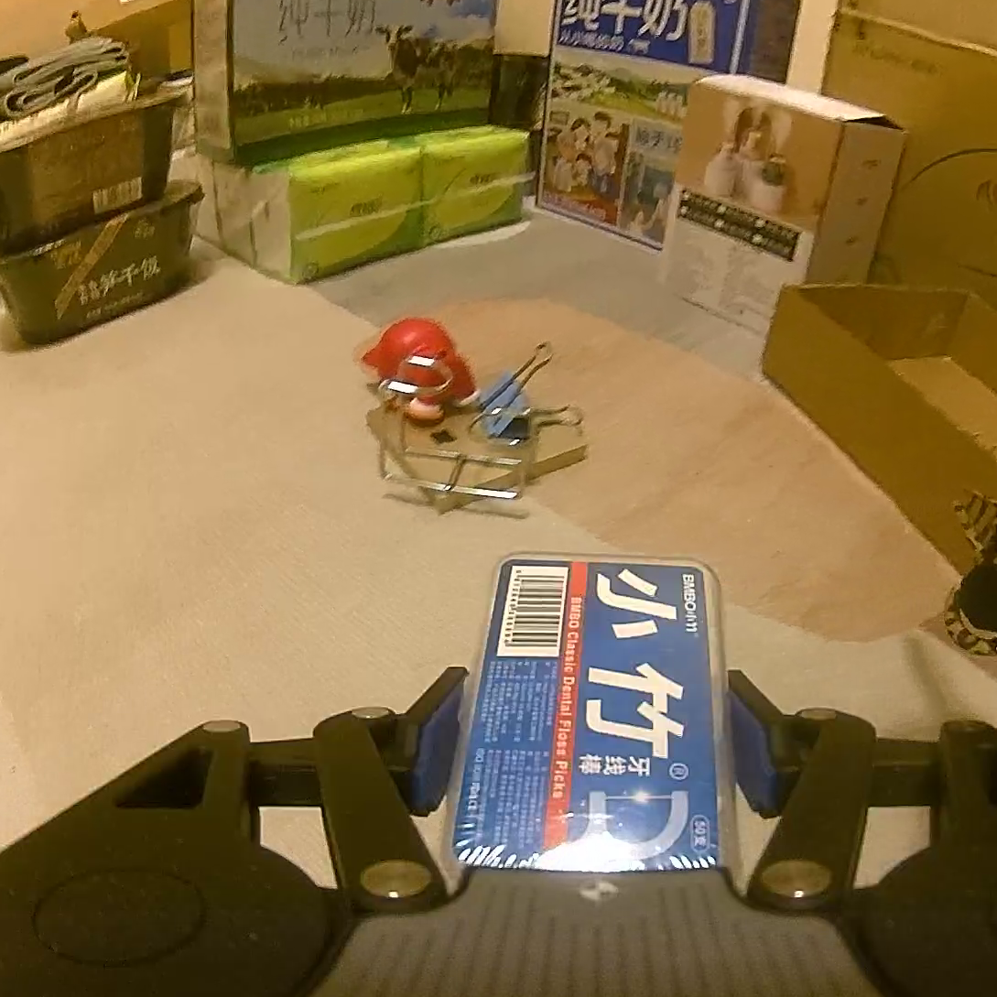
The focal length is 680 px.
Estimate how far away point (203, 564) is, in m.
0.268
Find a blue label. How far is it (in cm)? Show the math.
Pixel: (592, 736)
Endpoints: (473, 714), (713, 718)
Span in pixels = √((713 − 473)² + (718 − 714)²) = 240 px
Real span ≈ 4.4 cm
Distance = focal length × real span / span in pixels = 680 × 4.4 / 240 = 12.5 cm
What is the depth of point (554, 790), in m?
0.108
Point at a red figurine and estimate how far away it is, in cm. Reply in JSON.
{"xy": [404, 340], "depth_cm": 35.0}
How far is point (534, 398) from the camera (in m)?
0.394
